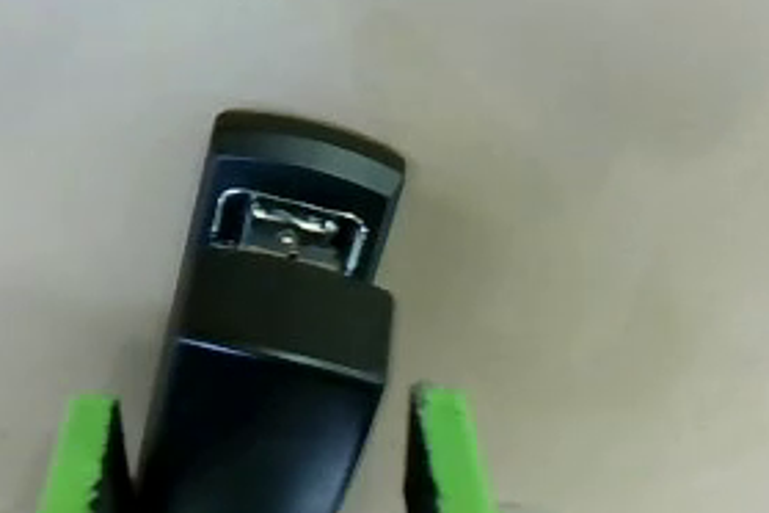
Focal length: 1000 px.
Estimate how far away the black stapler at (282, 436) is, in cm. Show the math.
Actual size ≈ 2.7 cm
Opposite edges: (156, 398), (359, 459)
Size in pixels = √((359 − 156)² + (459 − 398)²) = 212 px
Distance from the camera = focal length × actual size / size in pixels = 1000 × 2.7 / 212 = 12.7 cm
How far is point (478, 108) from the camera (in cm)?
16.4
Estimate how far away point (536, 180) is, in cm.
16.7
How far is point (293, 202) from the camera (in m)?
0.162
